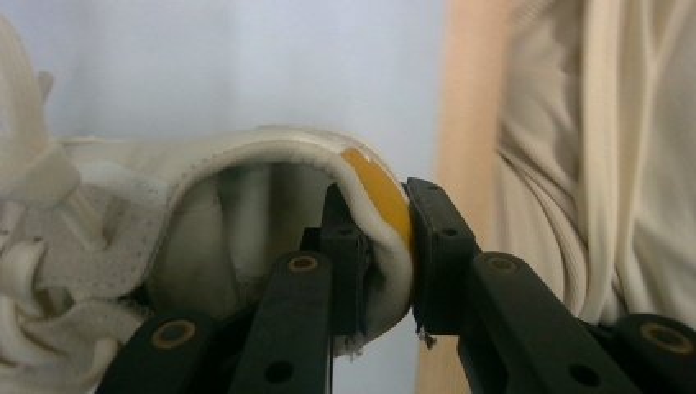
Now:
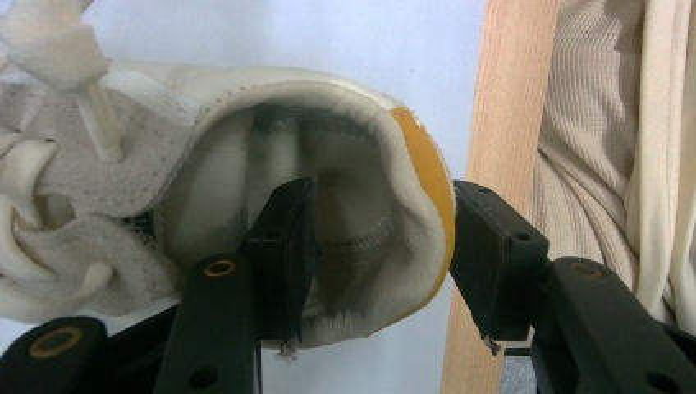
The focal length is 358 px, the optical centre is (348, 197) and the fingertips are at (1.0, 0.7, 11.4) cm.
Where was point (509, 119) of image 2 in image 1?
[468, 121]
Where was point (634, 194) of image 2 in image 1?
[582, 195]
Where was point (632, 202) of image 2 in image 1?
[581, 201]
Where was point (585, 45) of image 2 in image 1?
[535, 65]
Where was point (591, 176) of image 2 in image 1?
[545, 178]
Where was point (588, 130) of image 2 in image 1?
[540, 139]
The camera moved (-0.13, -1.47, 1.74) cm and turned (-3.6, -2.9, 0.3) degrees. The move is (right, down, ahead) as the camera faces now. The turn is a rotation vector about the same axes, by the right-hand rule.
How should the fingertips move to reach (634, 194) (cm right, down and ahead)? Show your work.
Match in image 1: (582, 195)
Lens distortion: small
Without the rotation = (582, 195) rotated by (3.6, 2.9, -0.3) degrees = (609, 171)
Disparity in x = 609 − 634 = -25 px
Pixels from centre = 609 − 348 = 261 px
Depth = (focal length × move right − pixels from centre × move ahead) / disparity = (358 × (-0.13) − 261 × 1.74) / (-25) = (-46.54 − 454.14) / (-25) = -500.68 / (-25) = 20.0 cm
Right of the camera ≈ 16.2 cm
Down from the camera ≈ -0.2 cm
From the fingertips = (right, down, depth) − fingertips = (16.2, -0.2, 20.0) − (1.0, 0.7, 11.4) = (15.2, -0.9, 8.6) cm
Would closing now pinch that exact spot? no
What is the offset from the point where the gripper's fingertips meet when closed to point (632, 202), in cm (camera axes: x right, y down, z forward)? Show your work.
Match in image 1: (581, 201)
Lens distortion: small
Without the rotation = (581, 201) rotated by (3.6, 2.9, -0.3) degrees = (608, 177)
Disparity in y = 177 − 202 = -25 px
Pixels from centre = 177 − 197 = -20 px
Depth = (focal length × move down − pixels from centre × move ahead) / disparity = (358 × (-1.47) − (-20) × 1.74) / (-25) = (-526.26 − (-34.8)) / (-25) = -491.46 / (-25) = 19.7 cm
Right of the camera ≈ 15.9 cm
Down from the camera ≈ 0.3 cm
From the fingertips = (right, down, depth) − fingertips = (15.9, 0.3, 19.7) − (1.0, 0.7, 11.4) = (14.9, -0.4, 8.3) cm
Would closing now pinch that exact spot? no
